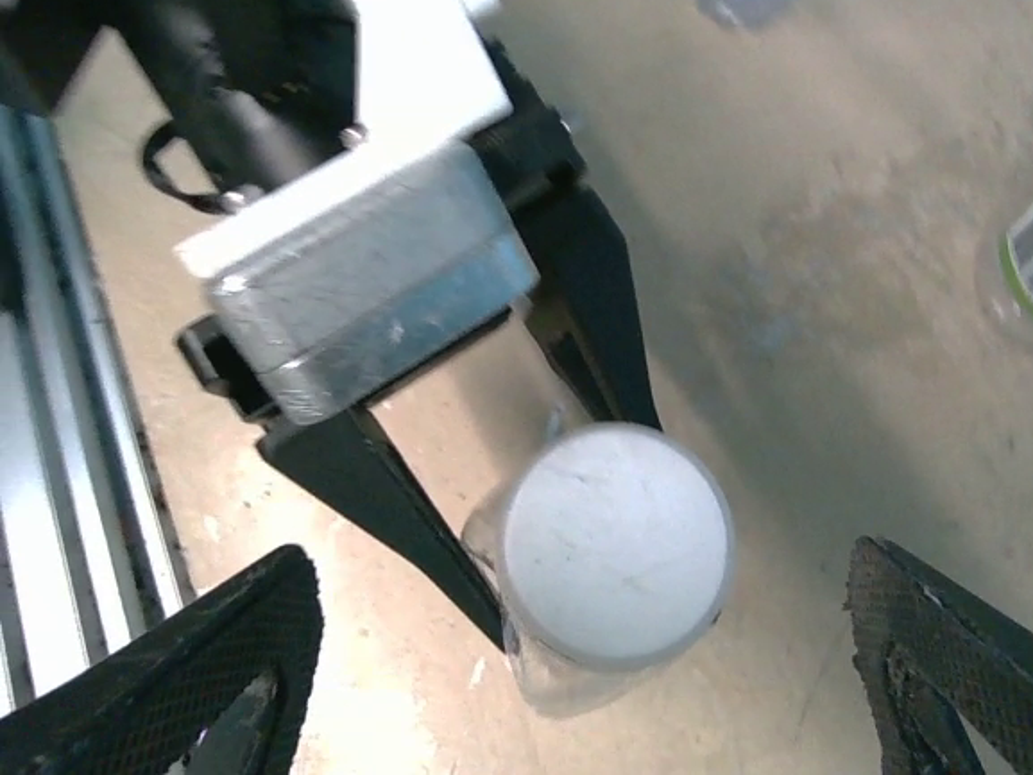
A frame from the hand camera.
80mm of clearance, enough for the white cap seen at (614, 564)? True or false?
true
